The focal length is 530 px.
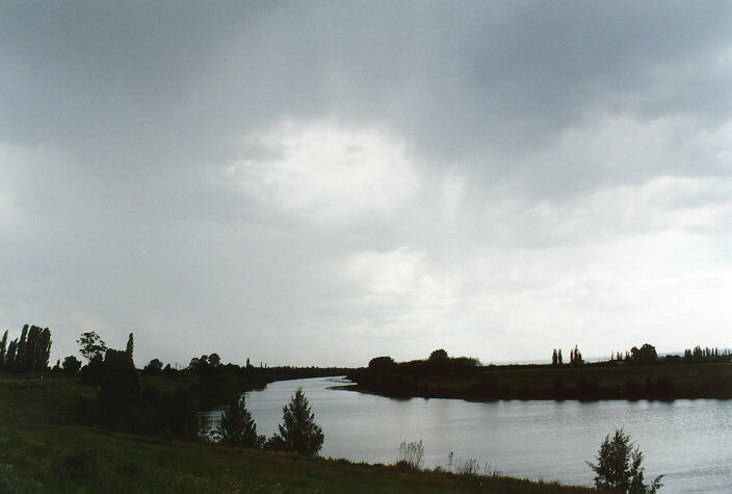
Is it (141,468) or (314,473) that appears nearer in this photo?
(141,468)

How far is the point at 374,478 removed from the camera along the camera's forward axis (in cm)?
3097

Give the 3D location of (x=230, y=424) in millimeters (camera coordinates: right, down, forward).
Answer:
(-14575, 19098, 57125)

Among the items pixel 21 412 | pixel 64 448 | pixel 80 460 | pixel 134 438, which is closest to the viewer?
pixel 80 460

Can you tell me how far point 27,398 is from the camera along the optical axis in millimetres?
76562

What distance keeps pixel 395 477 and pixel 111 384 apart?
54732 millimetres

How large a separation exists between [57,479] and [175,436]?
42960 millimetres

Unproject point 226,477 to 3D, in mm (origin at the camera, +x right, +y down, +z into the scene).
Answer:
(-6619, 10925, 25172)

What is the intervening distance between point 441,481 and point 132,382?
56977 mm

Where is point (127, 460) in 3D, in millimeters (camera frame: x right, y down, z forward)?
(-12038, 10753, 26828)

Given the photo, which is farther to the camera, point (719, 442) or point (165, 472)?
point (719, 442)

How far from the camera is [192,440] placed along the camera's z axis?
5431 cm

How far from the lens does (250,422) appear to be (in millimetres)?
57875

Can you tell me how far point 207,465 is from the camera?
101 ft

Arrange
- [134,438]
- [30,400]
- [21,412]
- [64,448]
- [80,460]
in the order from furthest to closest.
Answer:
1. [30,400]
2. [21,412]
3. [134,438]
4. [64,448]
5. [80,460]

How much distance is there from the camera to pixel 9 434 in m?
29.8

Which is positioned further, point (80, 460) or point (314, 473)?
point (314, 473)

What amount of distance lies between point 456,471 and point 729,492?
20.3m

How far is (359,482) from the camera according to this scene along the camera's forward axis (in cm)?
2855

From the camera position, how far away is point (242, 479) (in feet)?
85.0

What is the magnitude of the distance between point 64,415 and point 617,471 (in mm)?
63943

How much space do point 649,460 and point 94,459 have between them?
53.3 meters

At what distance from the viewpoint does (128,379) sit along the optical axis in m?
74.0
